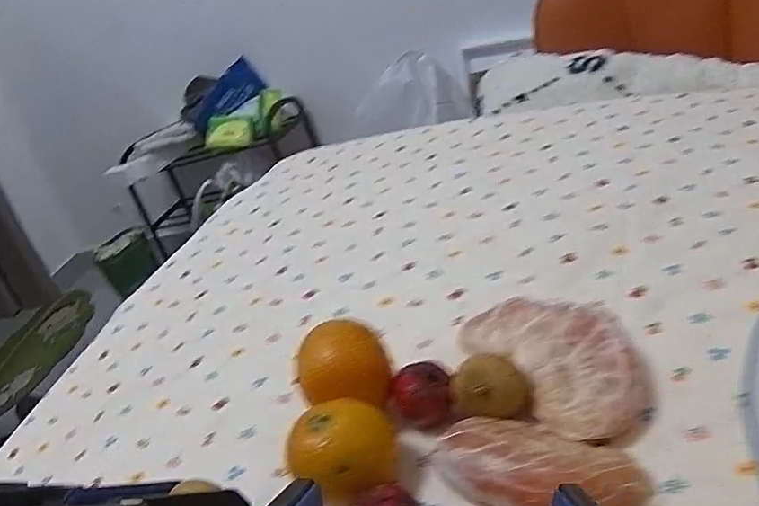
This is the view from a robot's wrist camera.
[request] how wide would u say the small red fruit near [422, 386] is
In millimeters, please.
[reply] Best guess: 22 mm.
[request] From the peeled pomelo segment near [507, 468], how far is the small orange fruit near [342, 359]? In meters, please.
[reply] I get 0.081 m.
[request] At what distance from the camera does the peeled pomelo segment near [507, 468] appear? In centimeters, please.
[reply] I'd say 19.8 cm.
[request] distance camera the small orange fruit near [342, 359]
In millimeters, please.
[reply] Somewhere near 248 mm.
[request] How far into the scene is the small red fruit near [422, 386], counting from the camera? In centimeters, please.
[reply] That's 24.6 cm.
